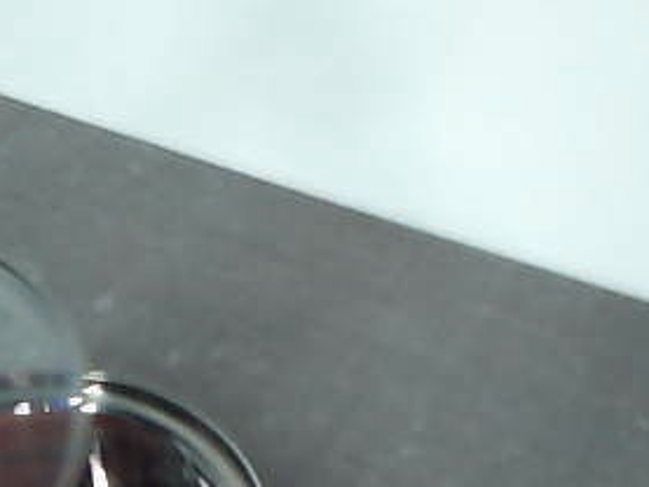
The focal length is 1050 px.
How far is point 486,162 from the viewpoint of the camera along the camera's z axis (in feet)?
2.733

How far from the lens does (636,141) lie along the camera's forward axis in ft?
2.532

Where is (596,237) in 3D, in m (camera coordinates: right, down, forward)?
(0.209, -0.004, 0.829)

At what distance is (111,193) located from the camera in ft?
2.945

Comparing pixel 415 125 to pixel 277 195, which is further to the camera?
pixel 277 195

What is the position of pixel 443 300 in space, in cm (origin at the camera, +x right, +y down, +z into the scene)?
(9.2, 4.4, 81.4)

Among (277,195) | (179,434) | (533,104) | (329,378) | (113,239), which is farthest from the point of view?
(277,195)

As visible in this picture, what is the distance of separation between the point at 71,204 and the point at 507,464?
42.3cm

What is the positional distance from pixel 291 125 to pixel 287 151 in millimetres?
27

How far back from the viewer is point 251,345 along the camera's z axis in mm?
763

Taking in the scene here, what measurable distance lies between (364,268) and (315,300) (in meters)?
0.057

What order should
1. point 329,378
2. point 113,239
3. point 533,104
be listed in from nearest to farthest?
point 329,378 → point 533,104 → point 113,239

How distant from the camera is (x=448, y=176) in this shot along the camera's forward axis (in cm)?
85.4

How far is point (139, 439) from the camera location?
1.742 ft

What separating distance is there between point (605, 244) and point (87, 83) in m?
0.469

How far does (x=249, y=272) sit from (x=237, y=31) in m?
0.194

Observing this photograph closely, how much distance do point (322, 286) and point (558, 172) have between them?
0.197m

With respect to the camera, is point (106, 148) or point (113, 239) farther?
point (106, 148)

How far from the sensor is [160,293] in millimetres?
801

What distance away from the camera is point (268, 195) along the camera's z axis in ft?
2.981

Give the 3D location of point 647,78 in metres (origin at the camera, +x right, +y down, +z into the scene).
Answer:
(0.218, -0.110, 0.743)

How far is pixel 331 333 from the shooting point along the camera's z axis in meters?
0.777

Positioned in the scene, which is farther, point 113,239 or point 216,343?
point 113,239
